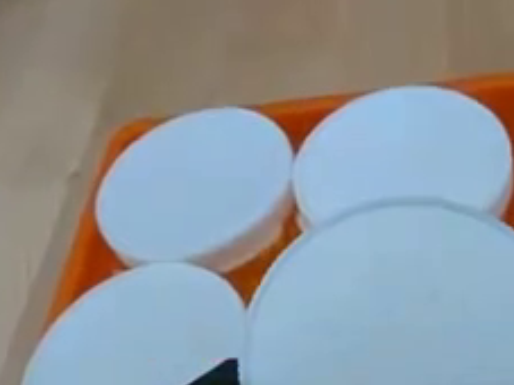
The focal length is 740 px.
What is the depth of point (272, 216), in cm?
15.2
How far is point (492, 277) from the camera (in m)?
0.097
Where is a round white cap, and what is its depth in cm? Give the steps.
Location: (410, 143)
Endpoints: (298, 159), (511, 148)
Apparent size = √((511 - 298)² + (159 - 148)²) = 213 px
Actual size ≈ 4.3 cm
Depth = focal length × actual size / apparent size = 740 × 4.3 / 213 = 14.9 cm
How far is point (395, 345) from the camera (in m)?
0.097
